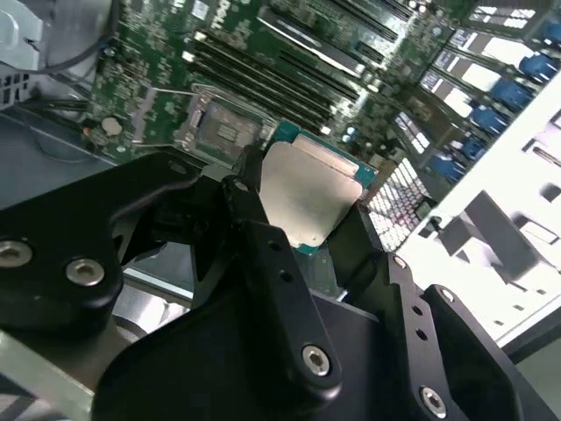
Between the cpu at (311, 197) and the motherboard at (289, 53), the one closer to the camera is the cpu.
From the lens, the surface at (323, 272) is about 36 centimeters away.
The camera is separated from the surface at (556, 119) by 34 centimeters.
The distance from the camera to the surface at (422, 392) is 7 centimeters.
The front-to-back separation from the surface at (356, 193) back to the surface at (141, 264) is 16 centimeters.
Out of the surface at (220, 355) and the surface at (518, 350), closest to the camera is the surface at (220, 355).
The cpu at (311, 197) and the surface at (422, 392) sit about 9 centimeters from each other.
